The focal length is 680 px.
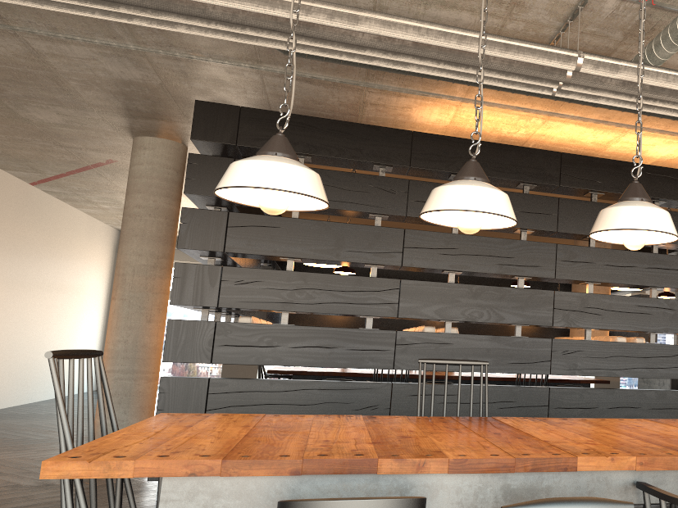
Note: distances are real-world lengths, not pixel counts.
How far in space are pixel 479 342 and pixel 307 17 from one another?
268 centimetres

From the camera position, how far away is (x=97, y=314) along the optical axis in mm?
14913

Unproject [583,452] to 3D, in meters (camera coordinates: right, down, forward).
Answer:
(0.71, 0.60, 1.93)

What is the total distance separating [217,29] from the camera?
4160 millimetres

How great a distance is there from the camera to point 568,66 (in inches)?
145

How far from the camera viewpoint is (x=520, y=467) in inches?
73.0

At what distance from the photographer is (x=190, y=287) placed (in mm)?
5266

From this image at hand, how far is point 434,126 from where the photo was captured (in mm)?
6357

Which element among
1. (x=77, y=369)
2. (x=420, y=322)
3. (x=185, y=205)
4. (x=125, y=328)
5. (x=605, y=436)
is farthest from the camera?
(x=77, y=369)

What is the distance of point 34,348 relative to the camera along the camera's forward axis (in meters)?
12.2

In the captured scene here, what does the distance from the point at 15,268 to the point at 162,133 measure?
14.9ft

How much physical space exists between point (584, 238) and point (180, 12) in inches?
131

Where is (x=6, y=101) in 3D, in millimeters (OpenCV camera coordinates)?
(-2794, -1360, 7423)

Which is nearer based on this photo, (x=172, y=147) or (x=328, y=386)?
(x=328, y=386)

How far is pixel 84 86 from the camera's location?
666 cm

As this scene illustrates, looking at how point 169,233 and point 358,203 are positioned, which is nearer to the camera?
point 358,203

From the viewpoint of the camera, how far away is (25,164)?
10.1m

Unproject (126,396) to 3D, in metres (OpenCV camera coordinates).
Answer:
(-1.94, 1.40, 7.72)

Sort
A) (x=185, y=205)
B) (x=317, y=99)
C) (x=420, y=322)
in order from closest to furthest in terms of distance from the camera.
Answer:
(x=317, y=99)
(x=420, y=322)
(x=185, y=205)

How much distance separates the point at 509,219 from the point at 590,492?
107 cm

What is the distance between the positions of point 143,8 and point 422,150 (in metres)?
2.12

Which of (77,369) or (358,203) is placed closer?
(358,203)

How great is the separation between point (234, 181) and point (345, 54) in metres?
2.03
